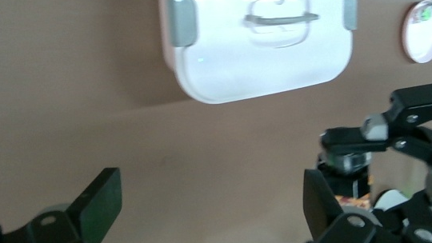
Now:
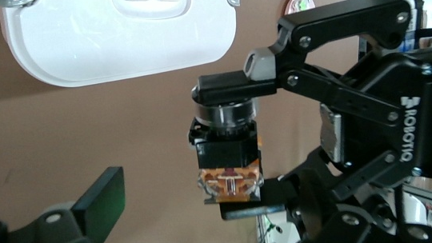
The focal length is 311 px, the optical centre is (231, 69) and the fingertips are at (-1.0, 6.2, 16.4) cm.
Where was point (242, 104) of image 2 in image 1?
[358, 155]
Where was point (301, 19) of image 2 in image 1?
[411, 100]
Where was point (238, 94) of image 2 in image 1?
[356, 149]
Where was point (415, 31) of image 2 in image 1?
out of view
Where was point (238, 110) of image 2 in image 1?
[354, 159]
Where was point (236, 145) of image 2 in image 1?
[351, 183]
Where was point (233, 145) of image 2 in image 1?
[349, 182]
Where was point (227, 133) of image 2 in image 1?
[345, 173]
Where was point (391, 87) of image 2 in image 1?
out of view
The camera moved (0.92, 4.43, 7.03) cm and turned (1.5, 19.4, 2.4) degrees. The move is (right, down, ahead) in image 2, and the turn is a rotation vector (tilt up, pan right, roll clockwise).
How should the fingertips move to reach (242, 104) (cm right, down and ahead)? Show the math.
Match in image 1: (358, 155)
Lens distortion: small
With the camera's turn undone = (358, 155) rotated by (-1.5, -19.4, -2.4) degrees = (250, 154)
Shift in y = 154 - 104 = 50 px
Pixels from centre = 154 - 69 = 85 px
Depth = (focal length × move down - pixels from centre × move ahead) / shift = (311 × 4.43 - 85 × 7.03) / 50 = (1377.73 - 597.55) / 50 = 780.18 / 50 = 15.6 cm
Right of the camera = (x - centre x) × depth / focal length = (242 - 231) × 15.6 / 311 = 0.6 cm
Down from the camera = (y - centre y) × depth / focal length = (104 - 69) × 15.6 / 311 = 1.8 cm
From the fingertips = (right, down, depth) - fingertips = (0.6, 1.8, 15.6) - (-1.0, 6.2, 16.4) = (1.6, -4.4, -0.8) cm
Would the fingertips close on that exact spot? no
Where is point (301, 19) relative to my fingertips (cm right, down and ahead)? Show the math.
Match in image 1: (411, 100)
Lens distortion: small
With the camera's turn undone = (411, 100) rotated by (-1.5, -19.4, -2.4) degrees = (291, 99)
Shift in y = 99 - 19 = 80 px
Pixels from centre = 99 - 69 = 30 px
Depth = (focal length × move down - pixels from centre × move ahead) / shift = (311 × 4.43 - 30 × 7.03) / 80 = (1377.73 - 210.9) / 80 = 1166.83 / 80 = 14.6 cm
Right of the camera = (x - centre x) × depth / focal length = (301 - 231) × 14.6 / 311 = 3.3 cm
Down from the camera = (y - centre y) × depth / focal length = (19 - 69) × 14.6 / 311 = -2.3 cm
From the fingertips = (right, down, depth) - fingertips = (3.3, -2.3, 14.6) - (-1.0, 6.2, 16.4) = (4.3, -8.5, -1.8) cm
Would the fingertips close on that exact spot? no
